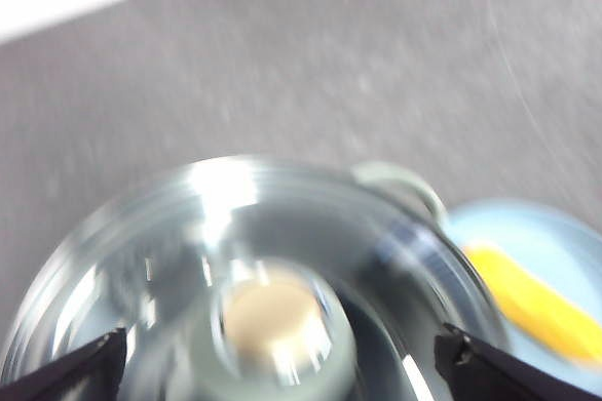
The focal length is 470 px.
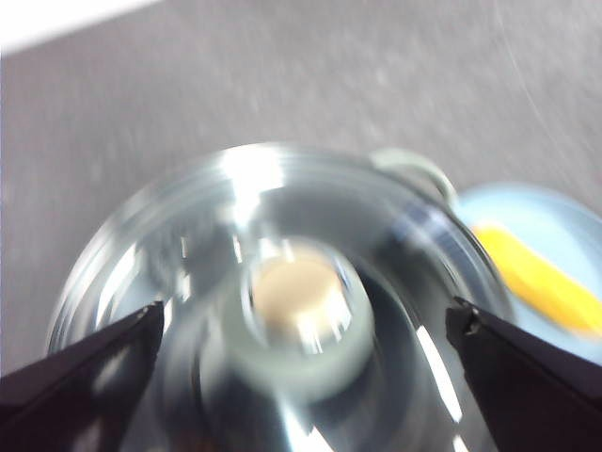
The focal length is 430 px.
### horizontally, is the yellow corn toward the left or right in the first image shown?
right

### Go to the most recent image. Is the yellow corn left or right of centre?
right

